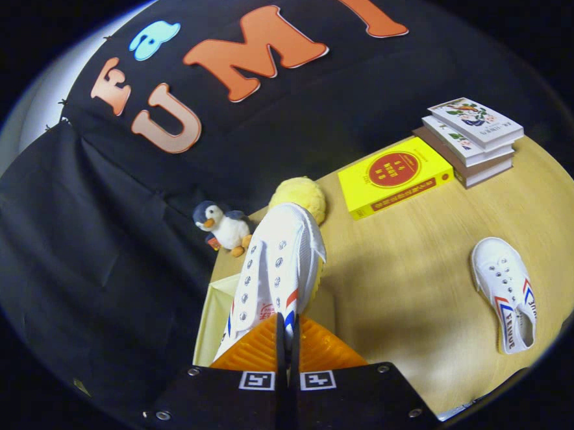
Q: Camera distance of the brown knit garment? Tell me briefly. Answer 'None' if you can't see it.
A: None
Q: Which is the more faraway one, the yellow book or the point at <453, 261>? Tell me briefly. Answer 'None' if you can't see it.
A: The yellow book, it's more distant.
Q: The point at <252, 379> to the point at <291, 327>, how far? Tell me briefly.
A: ~0.060 m
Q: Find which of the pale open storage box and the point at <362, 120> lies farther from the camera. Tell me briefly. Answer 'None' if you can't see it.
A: The point at <362, 120> is more distant.
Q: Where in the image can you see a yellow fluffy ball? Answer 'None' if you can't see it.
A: <300, 196>
